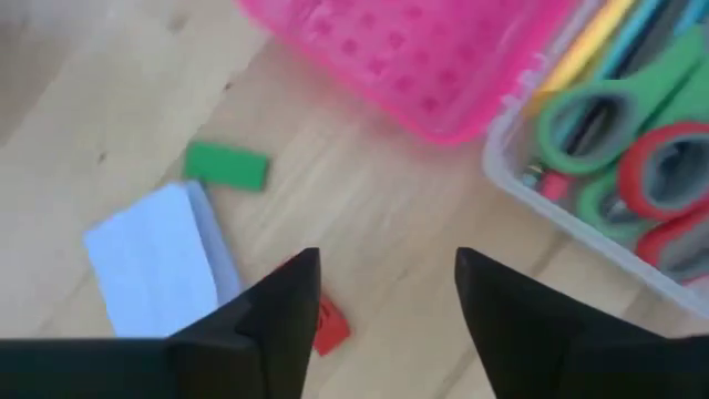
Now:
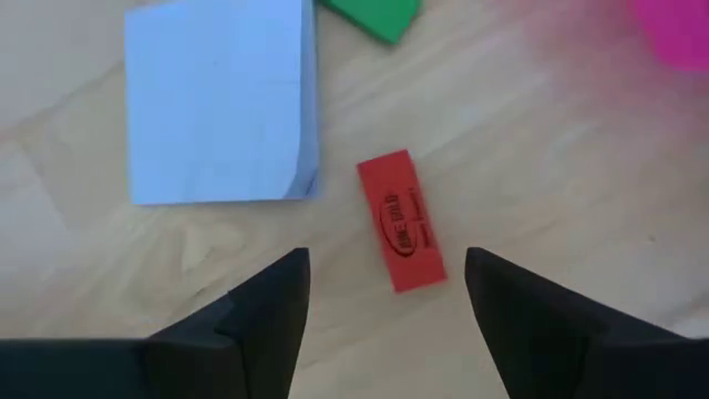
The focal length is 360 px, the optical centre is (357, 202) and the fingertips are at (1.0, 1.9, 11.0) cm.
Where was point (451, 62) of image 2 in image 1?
[303, 185]
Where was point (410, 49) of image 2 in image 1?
[274, 186]
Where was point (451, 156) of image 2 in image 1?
[328, 244]
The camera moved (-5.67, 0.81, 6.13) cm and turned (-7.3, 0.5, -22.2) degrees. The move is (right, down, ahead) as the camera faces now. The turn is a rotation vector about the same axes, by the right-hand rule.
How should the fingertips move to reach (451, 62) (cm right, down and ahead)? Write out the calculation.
In image 1: (303, 185)
Lens distortion: small
Without the rotation = (303, 185) rotated by (7.3, -0.5, 22.2) degrees = (318, 119)
Shift in x = 318 - 451 = -133 px
Pixels from centre = 318 - 357 = -39 px
Depth = (focal length * move right - pixels from centre * move ahead) / shift = (360 * (-5.67) - (-39) * 6.13) / (-133) = (-2041.2 - (-239.07)) / (-133) = -1802.13 / (-133) = 13.5 cm
Right of the camera = (x - centre x) * depth / focal length = (451 - 357) * 13.5 / 360 = 3.5 cm
Down from the camera = (y - centre y) * depth / focal length = (62 - 202) * 13.5 / 360 = -5.2 cm
From the fingertips = (right, down, depth) - fingertips = (3.5, -5.2, 13.5) - (1.0, 1.9, 11.0) = (2.5, -7.1, 2.5) cm
Between the fingers? no
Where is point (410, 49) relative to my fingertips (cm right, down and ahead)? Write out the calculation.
In image 1: (274, 186)
Lens distortion: small
Without the rotation = (274, 186) rotated by (7.3, -0.5, 22.2) degrees = (290, 109)
Shift in x = 290 - 410 = -120 px
Pixels from centre = 290 - 357 = -67 px
Depth = (focal length * move right - pixels from centre * move ahead) / shift = (360 * (-5.67) - (-67) * 6.13) / (-120) = (-2041.2 - (-410.71)) / (-120) = -1630.49 / (-120) = 13.6 cm
Right of the camera = (x - centre x) * depth / focal length = (410 - 357) * 13.6 / 360 = 2.0 cm
Down from the camera = (y - centre y) * depth / focal length = (49 - 202) * 13.6 / 360 = -5.8 cm
From the fingertips = (right, down, depth) - fingertips = (2.0, -5.8, 13.6) - (1.0, 1.9, 11.0) = (1.0, -7.7, 2.6) cm
Between the fingers? no
